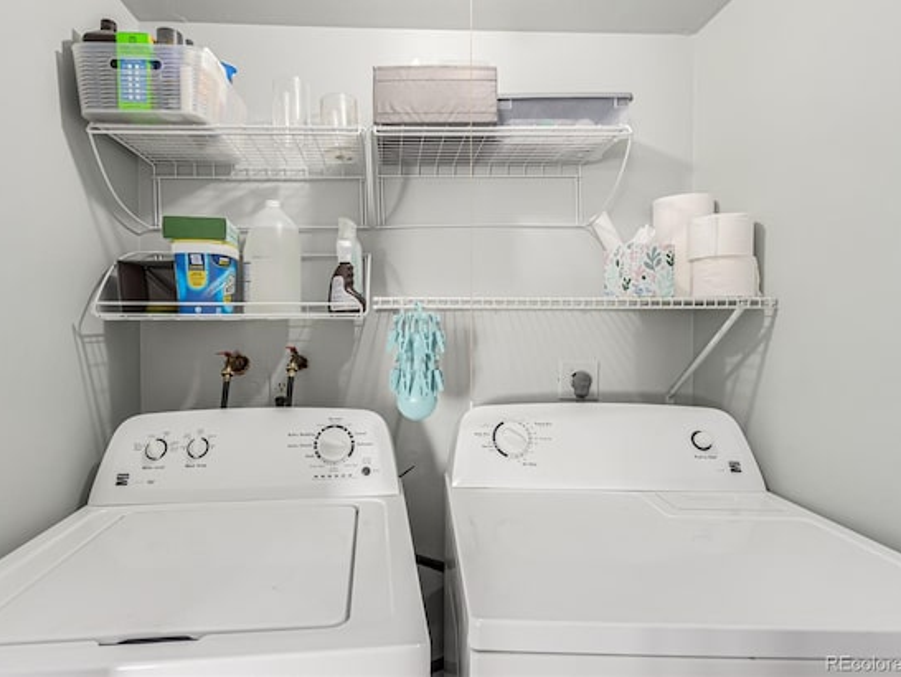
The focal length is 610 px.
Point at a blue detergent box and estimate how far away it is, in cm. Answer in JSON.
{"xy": [205, 276], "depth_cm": 127.5}
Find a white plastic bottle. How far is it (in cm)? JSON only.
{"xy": [273, 263], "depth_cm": 136.1}
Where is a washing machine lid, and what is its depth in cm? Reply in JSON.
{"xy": [188, 578], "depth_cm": 93.4}
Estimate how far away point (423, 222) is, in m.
1.561
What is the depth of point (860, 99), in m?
1.112
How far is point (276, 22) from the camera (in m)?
1.514
